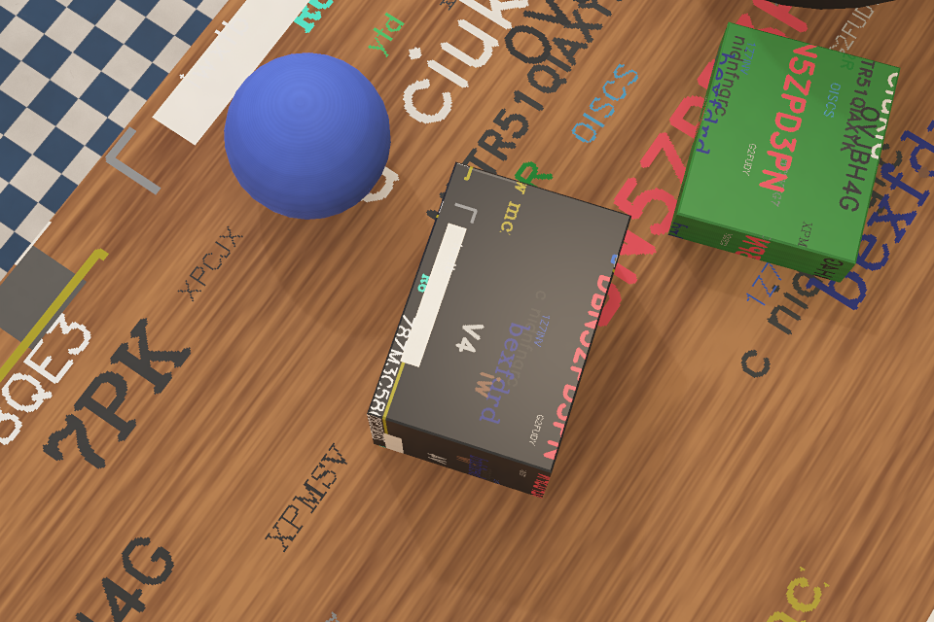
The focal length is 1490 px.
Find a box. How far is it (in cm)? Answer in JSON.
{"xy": [785, 153], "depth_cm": 60.7}
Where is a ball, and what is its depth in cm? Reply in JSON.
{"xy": [307, 135], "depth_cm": 56.5}
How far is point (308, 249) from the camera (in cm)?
62.0
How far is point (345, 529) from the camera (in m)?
0.587
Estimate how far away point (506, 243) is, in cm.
56.2
